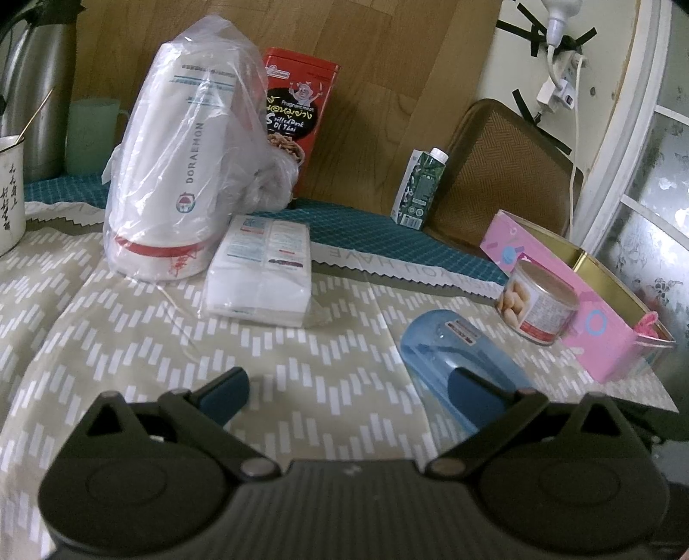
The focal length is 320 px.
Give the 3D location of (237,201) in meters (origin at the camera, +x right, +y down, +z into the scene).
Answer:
(-0.092, -0.075, 0.236)

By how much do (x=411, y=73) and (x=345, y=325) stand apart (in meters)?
0.430

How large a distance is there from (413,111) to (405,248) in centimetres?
25.2

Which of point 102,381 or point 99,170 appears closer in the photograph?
point 102,381

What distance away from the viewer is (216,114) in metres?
0.158

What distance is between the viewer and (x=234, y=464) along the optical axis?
5.9cm

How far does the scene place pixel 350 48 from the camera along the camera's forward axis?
37.7 cm

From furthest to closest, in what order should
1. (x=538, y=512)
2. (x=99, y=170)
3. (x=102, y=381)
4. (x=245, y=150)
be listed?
(x=99, y=170)
(x=245, y=150)
(x=102, y=381)
(x=538, y=512)

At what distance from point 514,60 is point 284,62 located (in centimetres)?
42.9

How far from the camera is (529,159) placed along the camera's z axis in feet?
1.676

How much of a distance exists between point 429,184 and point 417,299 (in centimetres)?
25.5

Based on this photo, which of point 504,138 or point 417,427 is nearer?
point 417,427

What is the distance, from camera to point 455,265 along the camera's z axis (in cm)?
39.3

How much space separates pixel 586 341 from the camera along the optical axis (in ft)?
0.941

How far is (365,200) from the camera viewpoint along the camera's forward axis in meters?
0.520

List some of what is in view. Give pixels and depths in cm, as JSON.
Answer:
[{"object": "bagged white cups", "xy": [181, 172], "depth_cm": 16.5}, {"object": "open pink box", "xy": [609, 346], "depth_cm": 25.8}]

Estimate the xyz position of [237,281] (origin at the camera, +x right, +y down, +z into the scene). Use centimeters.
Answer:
(-6.7, -0.8, 17.7)

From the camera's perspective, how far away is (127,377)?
5.05 inches
